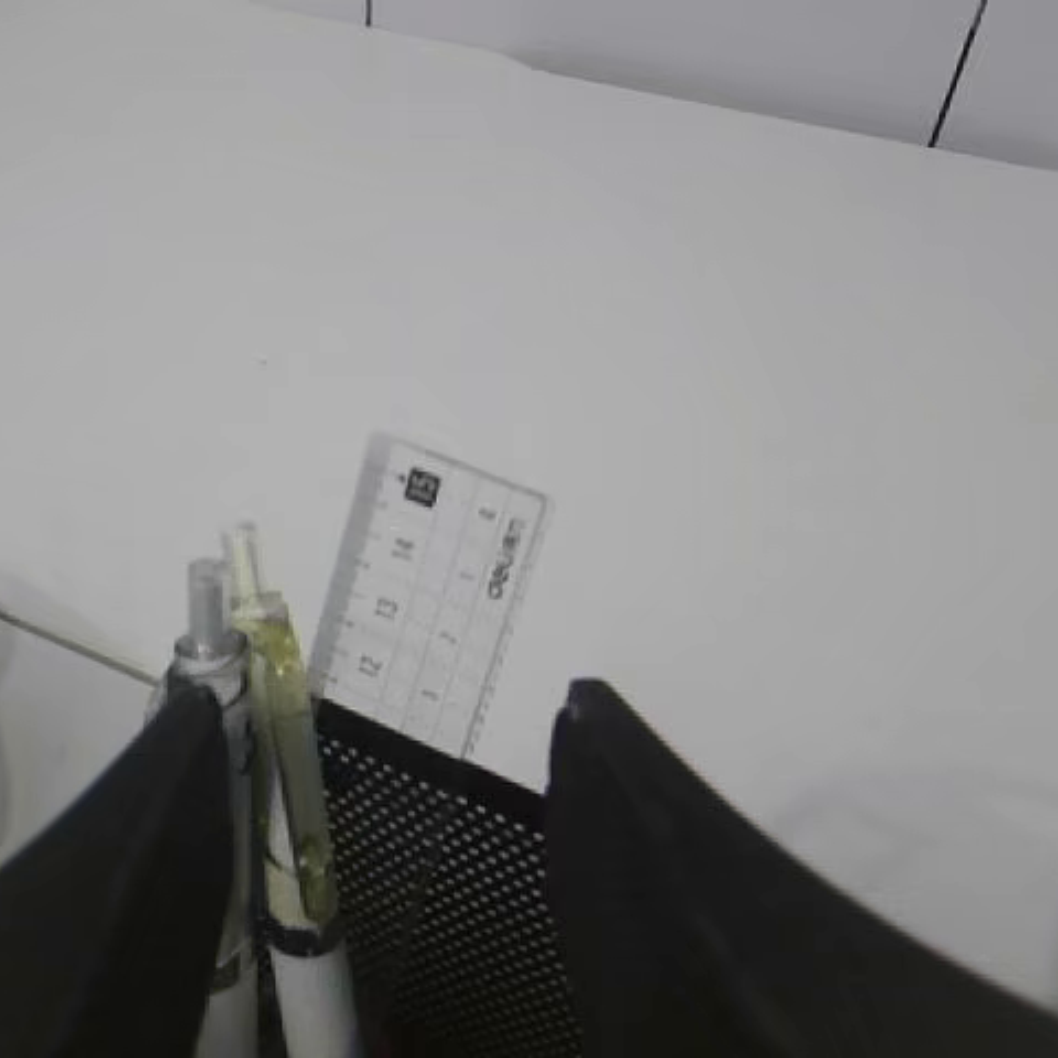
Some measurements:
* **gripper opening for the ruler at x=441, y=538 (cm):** 2.8
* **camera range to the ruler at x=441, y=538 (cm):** 15.8
